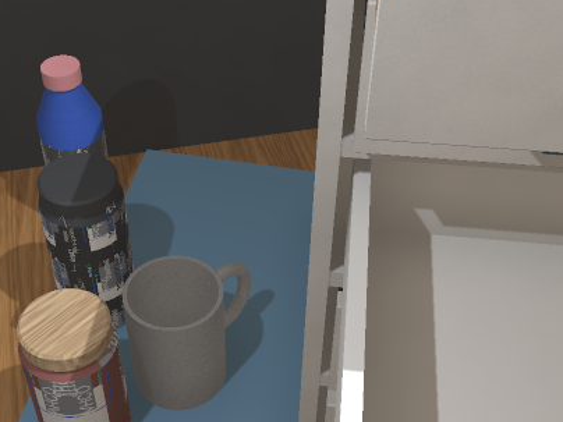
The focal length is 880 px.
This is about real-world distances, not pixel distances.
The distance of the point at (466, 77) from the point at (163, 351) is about 38cm.
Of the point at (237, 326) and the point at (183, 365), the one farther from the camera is the point at (237, 326).
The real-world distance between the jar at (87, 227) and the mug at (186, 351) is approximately 11cm.
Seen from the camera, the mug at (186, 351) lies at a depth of 57cm.
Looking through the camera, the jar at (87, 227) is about 58cm away.
